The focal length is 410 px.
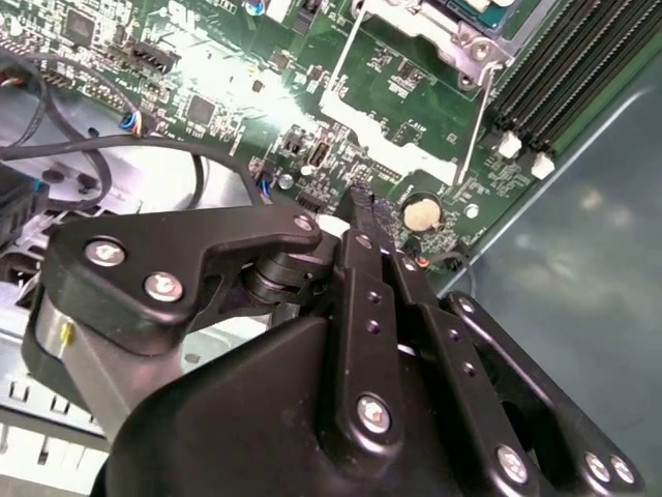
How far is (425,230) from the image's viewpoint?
229mm

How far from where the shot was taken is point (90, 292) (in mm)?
66

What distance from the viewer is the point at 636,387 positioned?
13.0cm

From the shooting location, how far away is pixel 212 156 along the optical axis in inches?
7.81

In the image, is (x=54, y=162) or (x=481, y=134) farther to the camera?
(x=54, y=162)

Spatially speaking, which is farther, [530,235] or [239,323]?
[530,235]

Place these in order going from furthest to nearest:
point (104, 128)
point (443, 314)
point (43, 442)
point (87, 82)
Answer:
point (43, 442), point (104, 128), point (87, 82), point (443, 314)

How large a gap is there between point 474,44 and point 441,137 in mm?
44

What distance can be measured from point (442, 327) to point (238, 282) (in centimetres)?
5.3

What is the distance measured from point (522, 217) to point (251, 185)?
13.8 centimetres

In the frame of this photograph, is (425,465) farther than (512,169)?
No

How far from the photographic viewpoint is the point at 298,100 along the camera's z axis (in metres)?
0.191

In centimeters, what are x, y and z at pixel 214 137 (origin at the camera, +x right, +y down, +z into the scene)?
(-5.7, -5.4, 20.3)

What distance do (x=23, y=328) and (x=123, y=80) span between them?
11.7cm

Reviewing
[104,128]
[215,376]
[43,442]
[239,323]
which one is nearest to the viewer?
[215,376]

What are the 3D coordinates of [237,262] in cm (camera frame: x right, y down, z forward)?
(-2.2, 0.4, 9.7)

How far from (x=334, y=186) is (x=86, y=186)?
147 millimetres

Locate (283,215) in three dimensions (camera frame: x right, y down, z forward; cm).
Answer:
(-1.2, -0.8, 11.3)

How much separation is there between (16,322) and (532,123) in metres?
0.242

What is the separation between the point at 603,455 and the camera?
0.082 m

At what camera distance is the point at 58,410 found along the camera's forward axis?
19.7 centimetres

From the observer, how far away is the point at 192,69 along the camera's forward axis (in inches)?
7.27

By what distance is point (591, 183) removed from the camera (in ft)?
0.593
